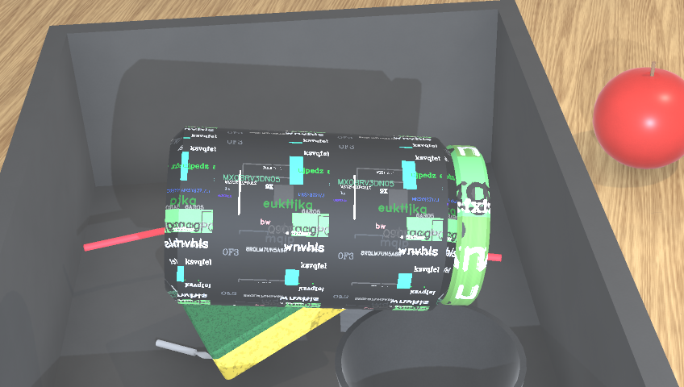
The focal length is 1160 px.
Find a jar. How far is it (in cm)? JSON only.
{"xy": [324, 220], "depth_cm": 50.1}
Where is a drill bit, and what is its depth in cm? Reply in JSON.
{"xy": [182, 349], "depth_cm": 65.2}
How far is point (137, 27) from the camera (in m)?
0.735
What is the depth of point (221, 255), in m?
0.500
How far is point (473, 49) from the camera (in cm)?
75.4
